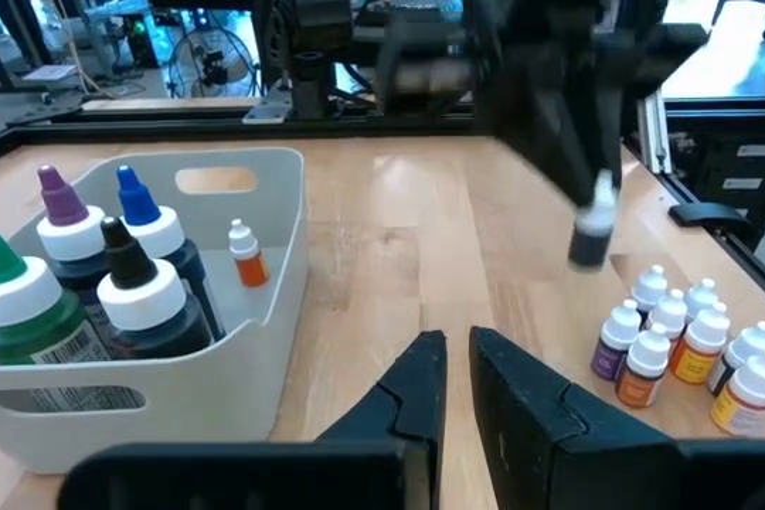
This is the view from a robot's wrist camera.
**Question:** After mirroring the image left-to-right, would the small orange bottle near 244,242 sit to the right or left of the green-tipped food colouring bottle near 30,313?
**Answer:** left

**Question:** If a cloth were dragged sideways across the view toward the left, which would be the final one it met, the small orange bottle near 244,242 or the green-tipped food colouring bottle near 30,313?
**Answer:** the green-tipped food colouring bottle

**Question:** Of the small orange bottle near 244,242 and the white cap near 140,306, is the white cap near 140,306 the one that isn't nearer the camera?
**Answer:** no

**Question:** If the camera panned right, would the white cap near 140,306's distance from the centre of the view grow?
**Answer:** yes

